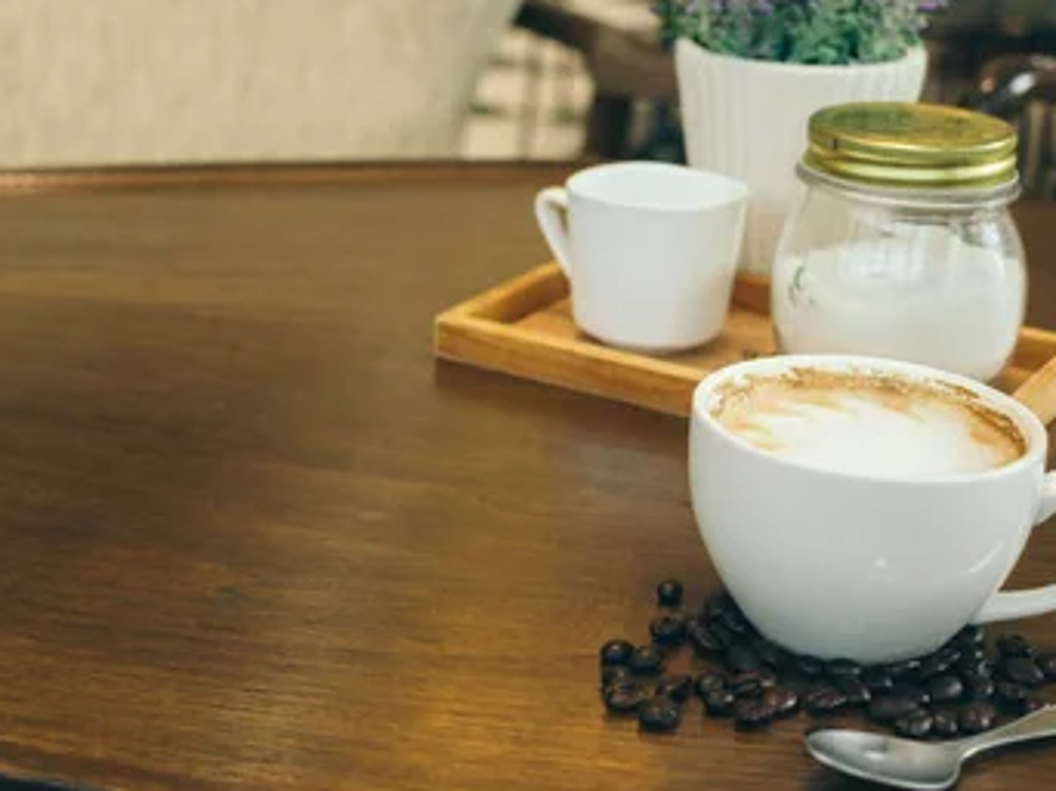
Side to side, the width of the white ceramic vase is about 10.2 cm.
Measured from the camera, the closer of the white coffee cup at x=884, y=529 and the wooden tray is the white coffee cup.
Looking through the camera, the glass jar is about 109.8 cm away.
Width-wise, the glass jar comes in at 8.5 cm.
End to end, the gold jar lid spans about 7.1 cm.
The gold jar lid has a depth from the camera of 107.8 cm.
